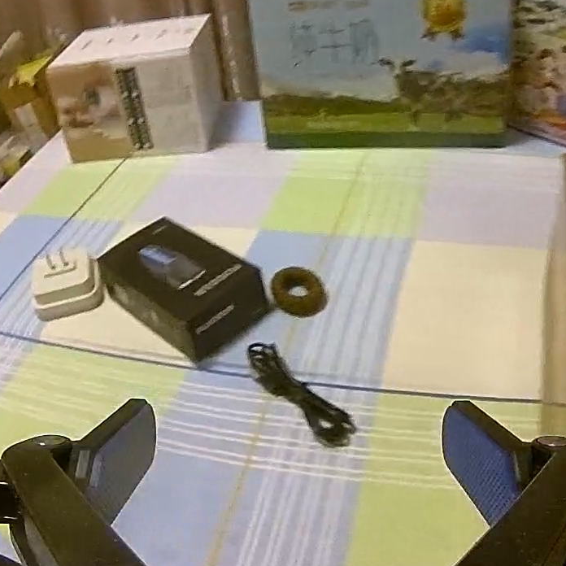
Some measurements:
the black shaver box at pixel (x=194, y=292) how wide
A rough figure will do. approx. 85 mm
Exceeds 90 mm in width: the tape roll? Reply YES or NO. NO
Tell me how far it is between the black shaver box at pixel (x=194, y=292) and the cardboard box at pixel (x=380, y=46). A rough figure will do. approx. 331 mm
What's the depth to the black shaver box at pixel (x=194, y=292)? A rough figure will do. approx. 452 mm
